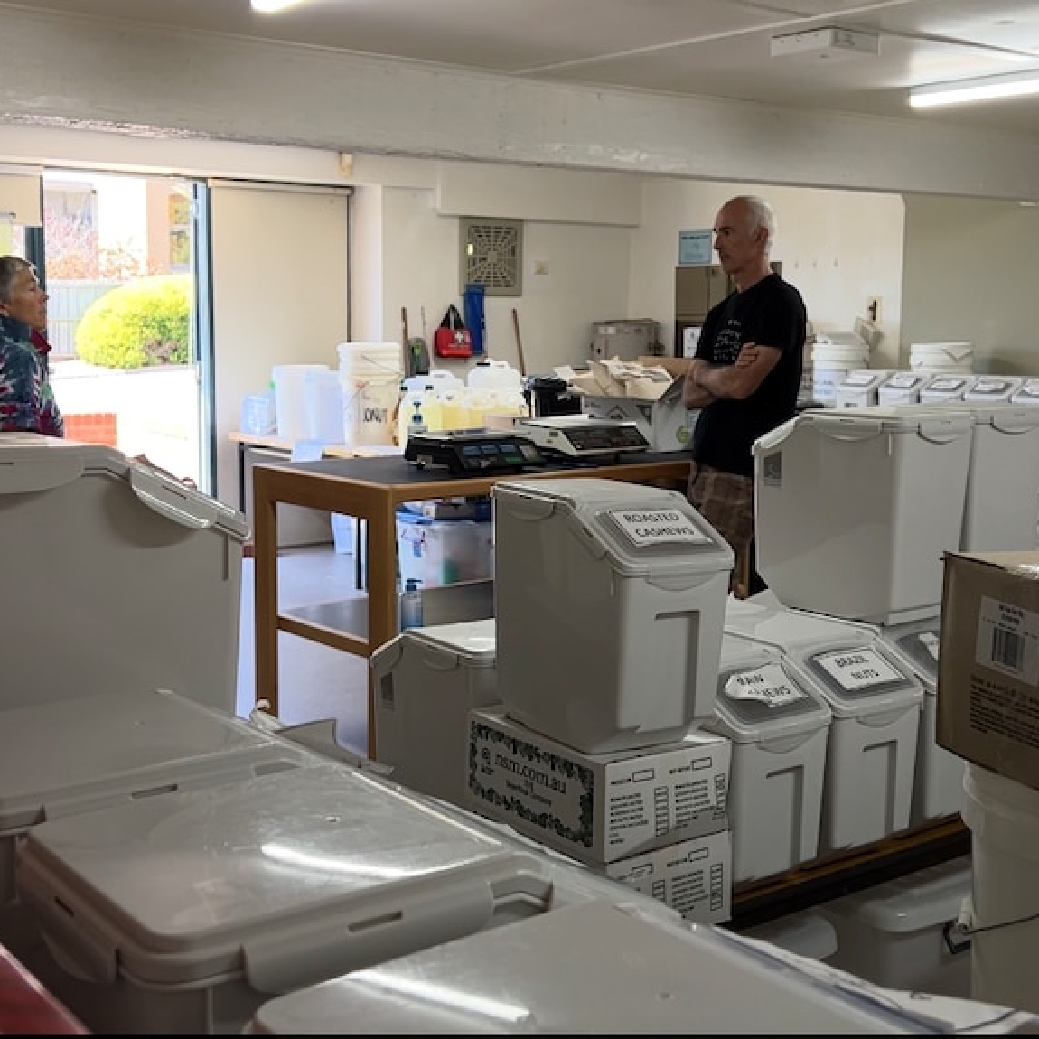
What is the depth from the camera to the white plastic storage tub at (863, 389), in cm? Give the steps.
Edges: (834, 407), (893, 371)
Real size across the line of sight ≈ 35.1 cm
Size in the image = √((893 − 834)² + (407 − 371)²) = 69 px
Focal length ≈ 1390 px
Distance = focal length × real size ÷ size in the image = 1390 × 35.1 ÷ 69 = 707.1 cm
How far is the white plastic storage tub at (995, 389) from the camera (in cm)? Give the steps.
Edges: (966, 389), (1016, 389)
Real size across the line of sight ≈ 23.7 cm
Size in the image = 1016 − 966 = 50 px
Distance = focal length × real size ÷ size in the image = 1390 × 23.7 ÷ 50 = 658.9 cm
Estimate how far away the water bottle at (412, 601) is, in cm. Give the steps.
Edges: (411, 578), (411, 629)
Real size across the line of sight ≈ 17.0 cm
Size in the image = 629 − 578 = 51 px
Distance = focal length × real size ÷ size in the image = 1390 × 17.0 ÷ 51 = 463.3 cm
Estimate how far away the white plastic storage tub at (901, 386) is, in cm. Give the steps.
Edges: (877, 388), (921, 388)
Real size across the line of sight ≈ 21.7 cm
Size in the image = 921 − 877 = 44 px
Distance = focal length × real size ÷ size in the image = 1390 × 21.7 ÷ 44 = 685.5 cm
